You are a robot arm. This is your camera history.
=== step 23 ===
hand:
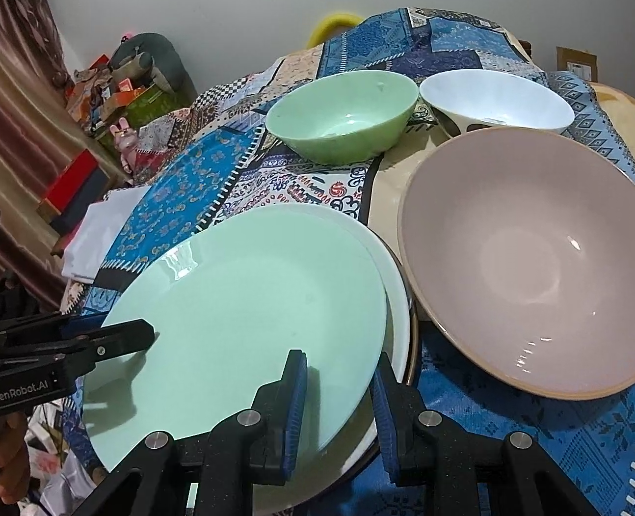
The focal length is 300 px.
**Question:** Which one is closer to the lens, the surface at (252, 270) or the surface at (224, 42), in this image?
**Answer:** The surface at (252, 270)

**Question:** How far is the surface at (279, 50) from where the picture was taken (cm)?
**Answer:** 134.3 centimeters

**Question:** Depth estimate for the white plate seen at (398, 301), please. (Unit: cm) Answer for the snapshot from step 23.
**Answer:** 14.0 centimeters

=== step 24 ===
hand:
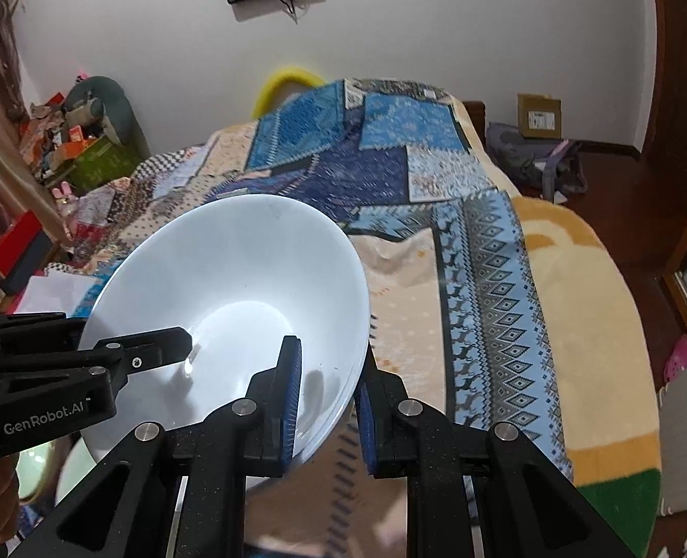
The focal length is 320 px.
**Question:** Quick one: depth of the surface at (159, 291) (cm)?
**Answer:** 15.7 centimeters

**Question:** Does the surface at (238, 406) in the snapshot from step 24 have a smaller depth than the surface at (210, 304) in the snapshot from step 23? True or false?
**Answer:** True

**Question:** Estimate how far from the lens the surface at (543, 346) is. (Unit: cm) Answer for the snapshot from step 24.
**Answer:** 21.0 centimeters

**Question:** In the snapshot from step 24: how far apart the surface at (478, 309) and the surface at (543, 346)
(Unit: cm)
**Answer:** 6.8 centimeters

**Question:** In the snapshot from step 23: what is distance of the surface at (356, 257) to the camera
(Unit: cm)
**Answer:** 14.8 centimeters

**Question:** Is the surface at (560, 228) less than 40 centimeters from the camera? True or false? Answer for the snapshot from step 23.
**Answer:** True

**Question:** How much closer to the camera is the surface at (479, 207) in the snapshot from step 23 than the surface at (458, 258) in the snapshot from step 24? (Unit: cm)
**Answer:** 11.7 centimeters

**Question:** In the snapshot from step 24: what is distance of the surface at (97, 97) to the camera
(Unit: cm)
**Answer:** 108.6 centimeters

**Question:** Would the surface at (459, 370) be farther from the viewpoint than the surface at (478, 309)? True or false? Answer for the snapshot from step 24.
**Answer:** False

